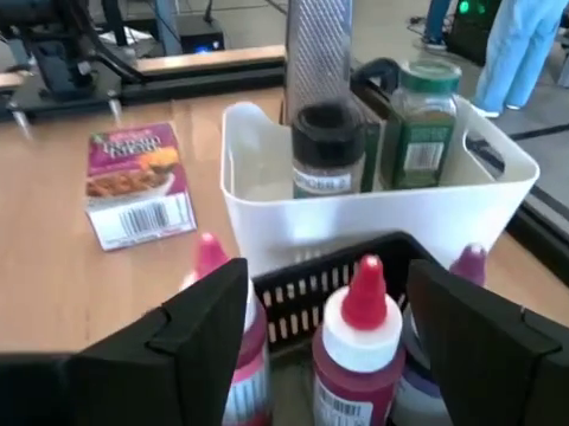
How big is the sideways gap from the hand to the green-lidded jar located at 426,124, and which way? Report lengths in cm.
right: 8.8cm
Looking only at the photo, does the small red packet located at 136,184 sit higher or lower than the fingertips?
higher
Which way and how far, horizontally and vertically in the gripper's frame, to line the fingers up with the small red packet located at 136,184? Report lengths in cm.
left: 13.2cm, then down: 2.9cm
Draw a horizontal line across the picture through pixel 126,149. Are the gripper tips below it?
yes
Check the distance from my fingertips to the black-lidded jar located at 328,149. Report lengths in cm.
11.8cm
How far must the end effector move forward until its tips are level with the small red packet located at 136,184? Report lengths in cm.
18.6cm
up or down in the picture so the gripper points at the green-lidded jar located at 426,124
up
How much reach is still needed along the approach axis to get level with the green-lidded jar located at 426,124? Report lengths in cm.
20.0cm
